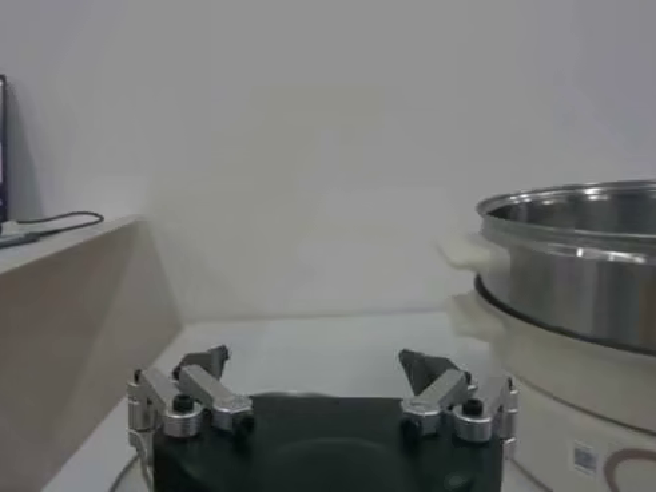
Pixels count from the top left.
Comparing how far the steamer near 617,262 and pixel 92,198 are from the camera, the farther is pixel 92,198.
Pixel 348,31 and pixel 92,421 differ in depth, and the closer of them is pixel 348,31.
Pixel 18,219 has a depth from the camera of 76.5 cm.
